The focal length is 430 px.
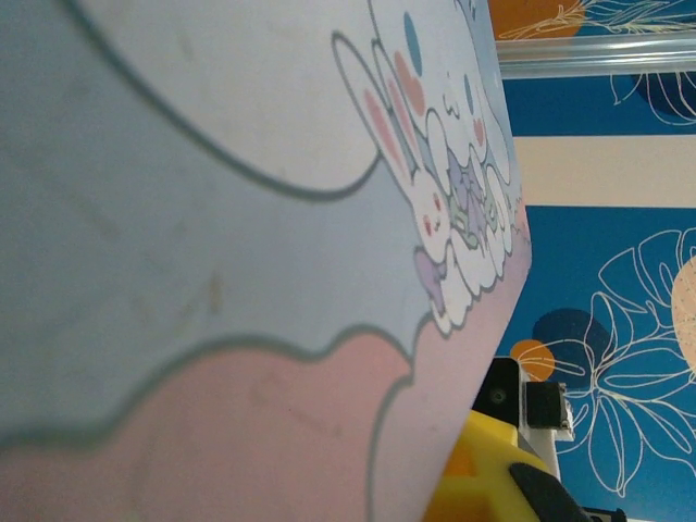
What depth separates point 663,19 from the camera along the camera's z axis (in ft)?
1.91

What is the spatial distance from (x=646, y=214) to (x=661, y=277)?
0.09m

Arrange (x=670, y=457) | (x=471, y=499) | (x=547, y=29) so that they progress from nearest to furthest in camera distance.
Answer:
(x=471, y=499)
(x=670, y=457)
(x=547, y=29)

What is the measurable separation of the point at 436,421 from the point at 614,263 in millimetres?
651

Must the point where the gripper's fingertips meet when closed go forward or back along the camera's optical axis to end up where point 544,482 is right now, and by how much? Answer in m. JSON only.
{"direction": "back", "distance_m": 0.035}

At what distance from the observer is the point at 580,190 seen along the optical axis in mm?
632

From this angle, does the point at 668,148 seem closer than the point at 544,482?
No

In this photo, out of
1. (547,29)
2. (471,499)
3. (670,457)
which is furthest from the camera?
(547,29)

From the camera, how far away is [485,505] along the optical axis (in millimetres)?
56

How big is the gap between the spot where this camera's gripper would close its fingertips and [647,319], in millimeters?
642

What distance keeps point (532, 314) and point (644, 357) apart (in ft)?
0.50

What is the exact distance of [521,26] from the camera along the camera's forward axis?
0.61m

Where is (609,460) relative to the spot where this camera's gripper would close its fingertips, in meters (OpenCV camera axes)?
(0.342, 0.232, 0.465)

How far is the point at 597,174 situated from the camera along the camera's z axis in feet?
2.07

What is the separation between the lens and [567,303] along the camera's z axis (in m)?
0.60

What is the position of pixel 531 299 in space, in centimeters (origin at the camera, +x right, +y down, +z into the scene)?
(26.2, 5.9, 61.3)

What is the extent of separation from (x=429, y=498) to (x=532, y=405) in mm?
186

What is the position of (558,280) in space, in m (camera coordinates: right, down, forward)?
(0.301, 0.031, 0.612)

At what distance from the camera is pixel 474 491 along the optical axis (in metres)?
0.06

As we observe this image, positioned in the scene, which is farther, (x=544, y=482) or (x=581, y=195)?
(x=581, y=195)

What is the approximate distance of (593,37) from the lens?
2.049 feet

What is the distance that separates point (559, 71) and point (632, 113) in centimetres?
12.6

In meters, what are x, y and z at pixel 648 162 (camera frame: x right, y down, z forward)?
(0.442, -0.141, 0.624)

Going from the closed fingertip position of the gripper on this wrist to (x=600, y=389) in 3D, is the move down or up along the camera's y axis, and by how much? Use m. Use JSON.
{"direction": "down", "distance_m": 0.144}

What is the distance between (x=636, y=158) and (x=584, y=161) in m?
0.07

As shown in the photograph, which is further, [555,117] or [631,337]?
[555,117]

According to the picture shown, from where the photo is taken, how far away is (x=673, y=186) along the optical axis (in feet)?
2.01
